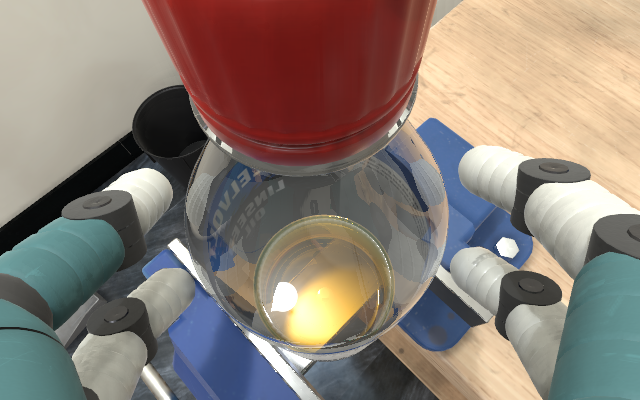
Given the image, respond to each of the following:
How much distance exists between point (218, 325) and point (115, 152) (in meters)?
1.277

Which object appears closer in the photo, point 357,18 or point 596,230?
point 357,18

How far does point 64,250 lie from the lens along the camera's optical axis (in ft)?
0.278

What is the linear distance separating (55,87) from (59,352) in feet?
3.903

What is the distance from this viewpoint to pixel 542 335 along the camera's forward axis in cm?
10.3

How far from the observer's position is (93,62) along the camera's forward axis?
3.464ft

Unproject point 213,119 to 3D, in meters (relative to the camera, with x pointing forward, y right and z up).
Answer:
(0.052, -0.014, 0.010)

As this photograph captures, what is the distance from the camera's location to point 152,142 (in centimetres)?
122.3

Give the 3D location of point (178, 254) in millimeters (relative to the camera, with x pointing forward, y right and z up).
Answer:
(214, -74, -29)

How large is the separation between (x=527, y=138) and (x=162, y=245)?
114.1 centimetres

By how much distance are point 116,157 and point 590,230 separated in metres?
1.439

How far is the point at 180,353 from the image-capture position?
20.6cm

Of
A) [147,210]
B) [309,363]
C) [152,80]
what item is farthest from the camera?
[152,80]

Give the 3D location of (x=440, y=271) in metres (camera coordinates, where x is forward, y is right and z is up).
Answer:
(0.206, 0.061, -0.036)

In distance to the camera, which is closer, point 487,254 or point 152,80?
point 487,254

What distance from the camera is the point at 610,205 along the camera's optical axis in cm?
8.3

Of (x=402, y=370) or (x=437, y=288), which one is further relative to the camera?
(x=402, y=370)

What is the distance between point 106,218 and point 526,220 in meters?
0.102

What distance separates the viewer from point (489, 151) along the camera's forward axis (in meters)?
0.118

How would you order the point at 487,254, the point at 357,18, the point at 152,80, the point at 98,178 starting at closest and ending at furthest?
the point at 357,18, the point at 487,254, the point at 152,80, the point at 98,178

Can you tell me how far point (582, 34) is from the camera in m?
0.423

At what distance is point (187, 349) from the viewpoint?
19.5 centimetres
